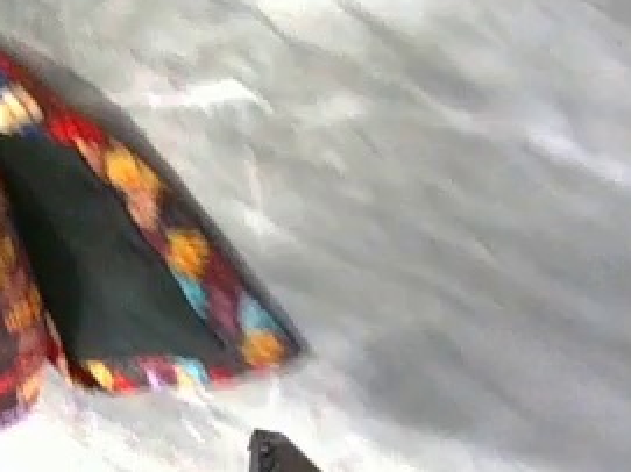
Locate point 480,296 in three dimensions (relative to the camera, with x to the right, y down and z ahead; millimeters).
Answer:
(19, 8, 126)

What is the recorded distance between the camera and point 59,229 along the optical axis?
15.9 centimetres

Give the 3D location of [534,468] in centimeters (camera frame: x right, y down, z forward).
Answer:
(3.0, 3.2, 14.5)

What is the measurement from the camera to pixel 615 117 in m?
0.101

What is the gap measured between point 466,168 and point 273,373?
60 millimetres

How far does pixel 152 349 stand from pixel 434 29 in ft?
0.284

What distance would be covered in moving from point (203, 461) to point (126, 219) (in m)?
0.070

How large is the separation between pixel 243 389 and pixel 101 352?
0.029 metres

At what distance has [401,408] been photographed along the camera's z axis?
151 mm

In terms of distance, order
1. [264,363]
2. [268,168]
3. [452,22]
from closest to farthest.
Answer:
[452,22], [268,168], [264,363]

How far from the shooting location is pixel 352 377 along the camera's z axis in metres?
0.152

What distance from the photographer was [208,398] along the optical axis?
0.179 meters

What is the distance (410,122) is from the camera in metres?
0.113

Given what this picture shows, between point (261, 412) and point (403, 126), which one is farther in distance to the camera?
point (261, 412)

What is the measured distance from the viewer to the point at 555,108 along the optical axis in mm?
103

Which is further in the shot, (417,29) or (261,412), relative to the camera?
(261,412)

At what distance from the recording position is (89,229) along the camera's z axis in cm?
15.5

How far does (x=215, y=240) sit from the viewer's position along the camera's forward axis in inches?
5.73

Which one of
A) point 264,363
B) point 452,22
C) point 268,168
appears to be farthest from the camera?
point 264,363

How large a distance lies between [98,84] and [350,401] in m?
0.061

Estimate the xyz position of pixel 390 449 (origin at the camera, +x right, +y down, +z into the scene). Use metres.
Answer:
(0.011, 0.034, 0.160)

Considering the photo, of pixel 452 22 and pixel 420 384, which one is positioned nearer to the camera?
pixel 452 22

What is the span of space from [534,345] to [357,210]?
1.06 inches
